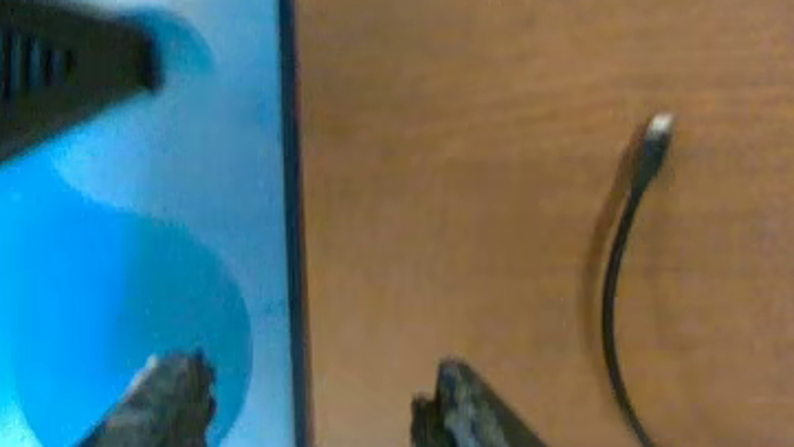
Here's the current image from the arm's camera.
The approach-axis offset between the TCP and the phone is 57 mm.
The TCP must translate sideways to align with the phone, by 38 mm left.
